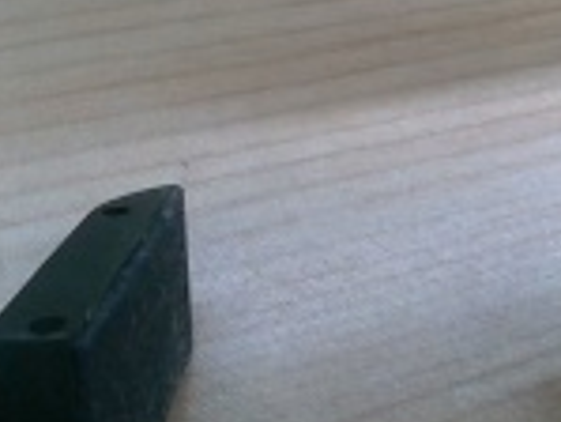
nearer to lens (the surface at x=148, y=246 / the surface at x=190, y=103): The surface at x=148, y=246.
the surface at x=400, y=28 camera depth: 5.5 in.
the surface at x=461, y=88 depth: 5.3 in.
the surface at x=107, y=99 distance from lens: 5.1 in.
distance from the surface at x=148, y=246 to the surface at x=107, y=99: 2.2 in.
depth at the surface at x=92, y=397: 2.6 in.
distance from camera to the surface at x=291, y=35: 5.4 in.
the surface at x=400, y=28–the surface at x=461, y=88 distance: 0.6 in.
